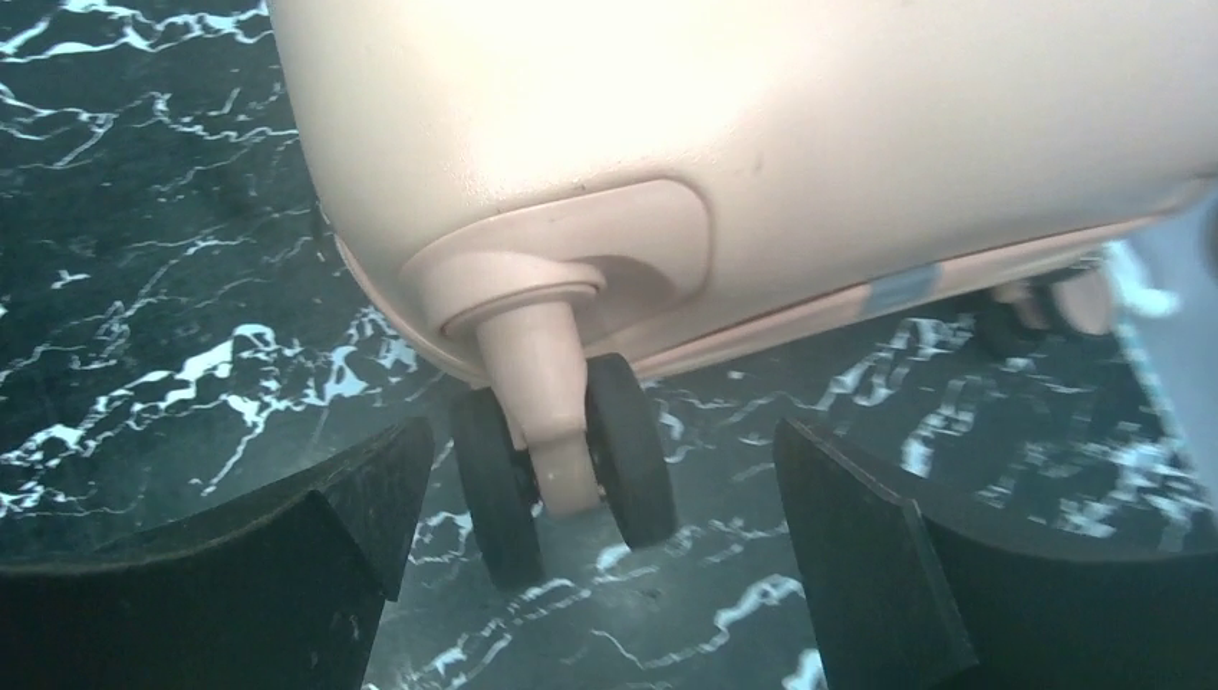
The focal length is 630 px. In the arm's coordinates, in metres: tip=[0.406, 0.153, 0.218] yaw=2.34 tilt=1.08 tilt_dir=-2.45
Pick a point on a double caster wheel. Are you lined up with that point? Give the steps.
Double caster wheel: at (624, 434)
Spot straight below the gripper: (601, 431)
Offset right in the picture ~ 0.006 m
Offset up in the picture ~ -0.001 m
Picture right, in the arm's axes = (cos(yaw), sin(yaw)) = (cos(2.34), sin(2.34)) = (-0.696, 0.718)
Picture up, in the arm's axes = (-sin(yaw), cos(yaw)) = (-0.718, -0.696)
Move = offset right * picture right + offset up * picture up = 0.006 * (-0.696, 0.718) + (-0.001) * (-0.718, -0.696) = (-0.003, 0.005) m
Goal = tip + move = (0.406, 0.153) + (-0.003, 0.005) = (0.403, 0.158) m
Distance to move = sqrt((-0.003)**2 + 0.005**2) = 0.006 m
Lined up (within 0.02 m)? 0.006 < 0.02, so yes
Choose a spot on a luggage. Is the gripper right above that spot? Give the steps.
Luggage: at (648, 186)
Spot straight below the gripper: (601, 431)
Offset right in the picture ~ 0.008 m
Offset up in the picture ~ 0.052 m
Picture right, in the arm's axes = (cos(yaw), sin(yaw)) = (cos(2.34), sin(2.34)) = (-0.696, 0.718)
Picture up, in the arm's axes = (-sin(yaw), cos(yaw)) = (-0.718, -0.696)
Move = offset right * picture right + offset up * picture up = 0.008 * (-0.696, 0.718) + 0.052 * (-0.718, -0.696) = (-0.043, -0.030) m
Goal = tip + move = (0.406, 0.153) + (-0.043, -0.030) = (0.363, 0.123) m
Distance to move = sqrt((-0.043)**2 + (-0.030)**2) = 0.052 m
Lined up (within 0.02 m)? 0.052 >= 0.02, so no
